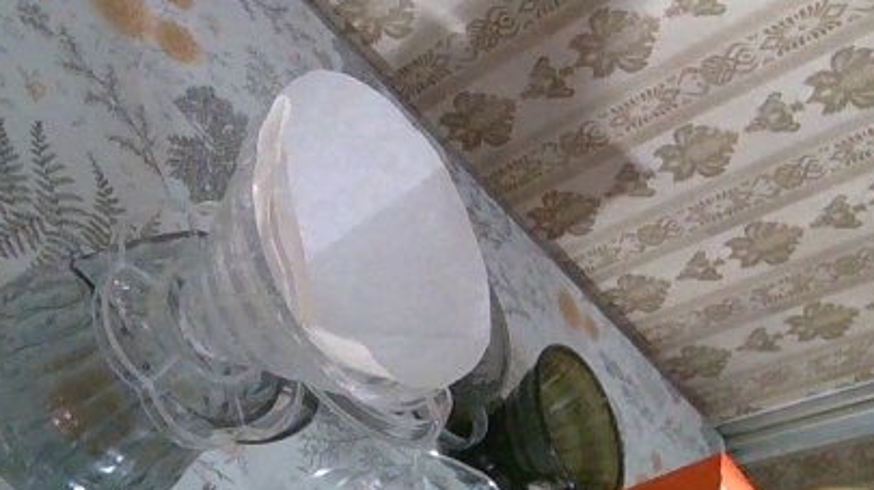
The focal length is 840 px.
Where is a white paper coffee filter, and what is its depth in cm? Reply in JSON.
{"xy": [363, 225], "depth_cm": 28.4}
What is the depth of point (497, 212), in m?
0.759
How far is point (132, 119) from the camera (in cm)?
46.0
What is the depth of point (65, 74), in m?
0.436
